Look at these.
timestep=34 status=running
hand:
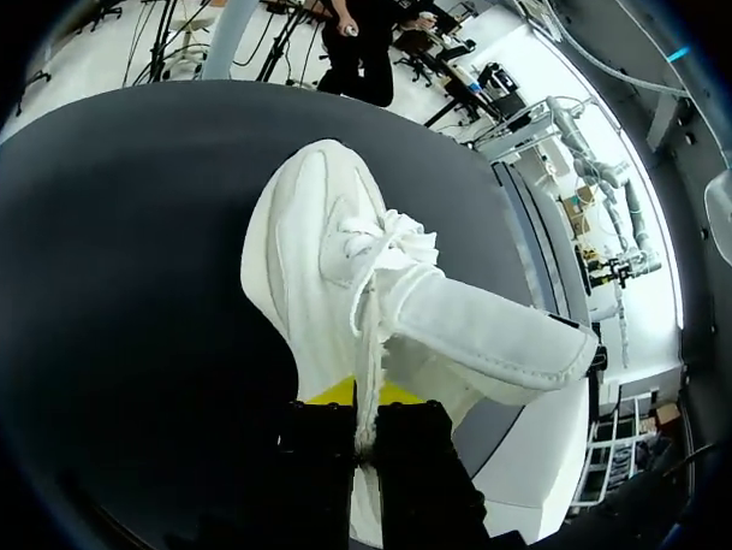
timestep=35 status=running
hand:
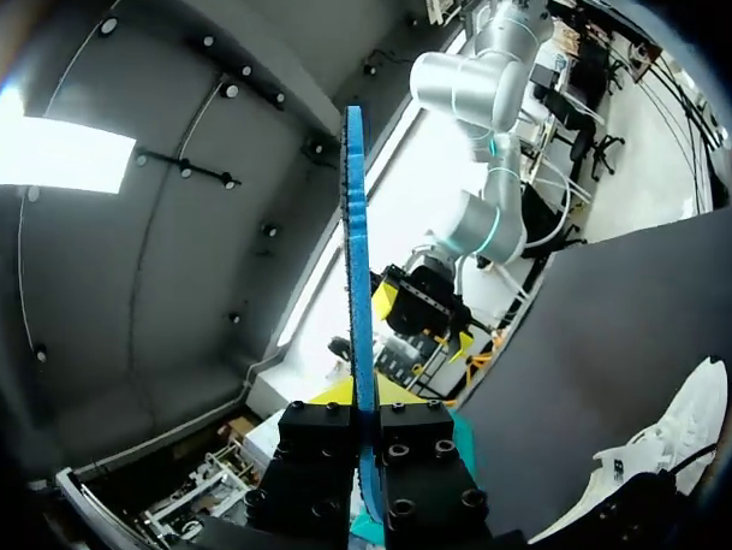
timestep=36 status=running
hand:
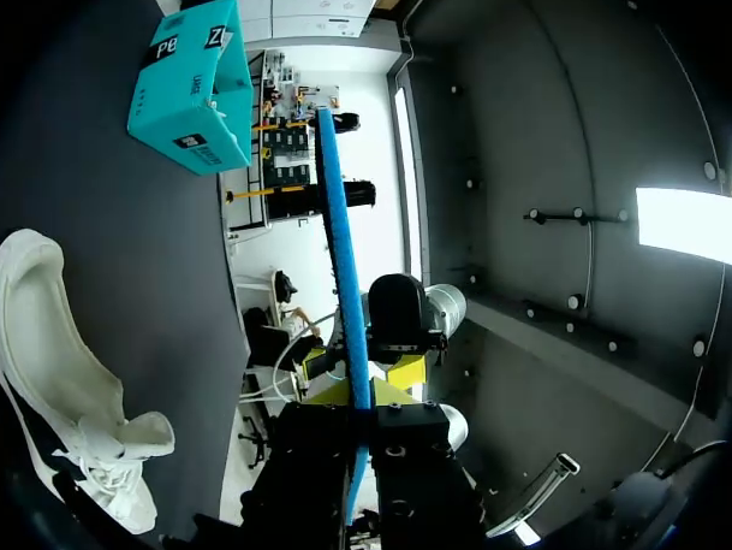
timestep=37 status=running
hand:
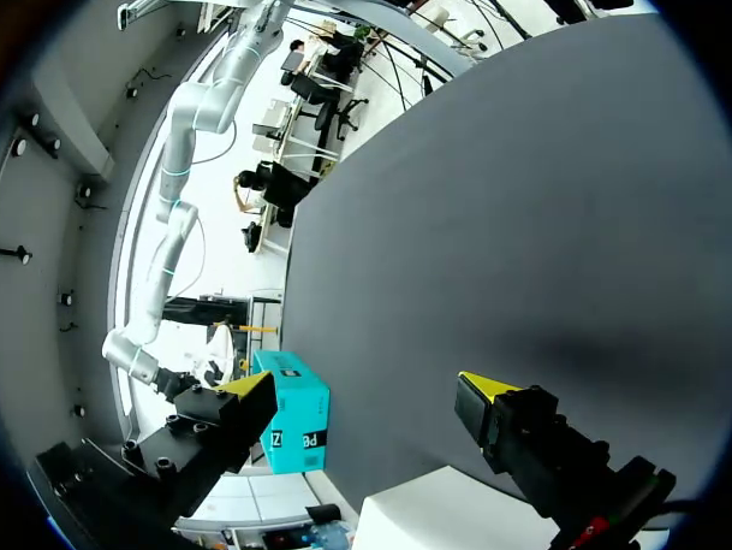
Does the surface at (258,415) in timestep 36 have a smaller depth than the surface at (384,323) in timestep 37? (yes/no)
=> no
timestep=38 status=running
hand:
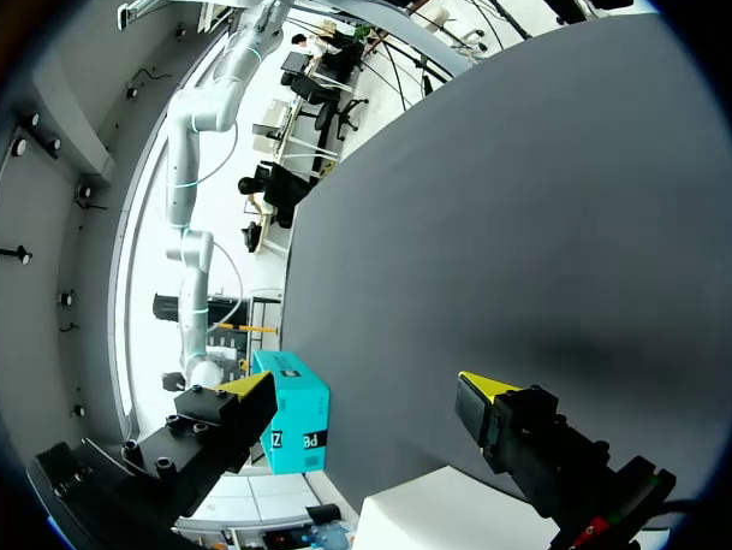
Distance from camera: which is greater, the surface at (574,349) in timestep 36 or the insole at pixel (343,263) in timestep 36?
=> the surface at (574,349) in timestep 36
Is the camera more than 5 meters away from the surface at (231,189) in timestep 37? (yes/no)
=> no
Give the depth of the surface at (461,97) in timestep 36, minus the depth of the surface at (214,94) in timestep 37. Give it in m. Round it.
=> 2.3 meters
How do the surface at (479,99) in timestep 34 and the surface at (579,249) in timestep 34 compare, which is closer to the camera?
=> the surface at (479,99) in timestep 34
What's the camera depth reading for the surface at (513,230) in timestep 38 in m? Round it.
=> 0.3 meters
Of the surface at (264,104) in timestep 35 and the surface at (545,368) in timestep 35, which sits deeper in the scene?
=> the surface at (264,104) in timestep 35
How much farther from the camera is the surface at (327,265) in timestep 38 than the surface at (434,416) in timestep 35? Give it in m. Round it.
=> 0.7 meters
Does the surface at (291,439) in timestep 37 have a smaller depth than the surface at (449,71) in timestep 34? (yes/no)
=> yes
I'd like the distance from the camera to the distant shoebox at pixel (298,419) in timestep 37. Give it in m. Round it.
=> 0.6 meters
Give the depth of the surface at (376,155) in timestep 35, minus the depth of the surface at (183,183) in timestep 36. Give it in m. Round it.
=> 2.5 meters
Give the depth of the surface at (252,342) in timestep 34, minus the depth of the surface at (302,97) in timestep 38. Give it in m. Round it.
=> -2.7 meters
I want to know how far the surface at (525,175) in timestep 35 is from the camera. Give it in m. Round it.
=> 2.6 meters
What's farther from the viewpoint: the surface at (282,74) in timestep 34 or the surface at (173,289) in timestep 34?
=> the surface at (282,74) in timestep 34
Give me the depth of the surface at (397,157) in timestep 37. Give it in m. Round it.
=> 0.5 meters
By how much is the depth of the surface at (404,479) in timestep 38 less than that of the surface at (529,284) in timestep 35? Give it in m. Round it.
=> 2.4 meters
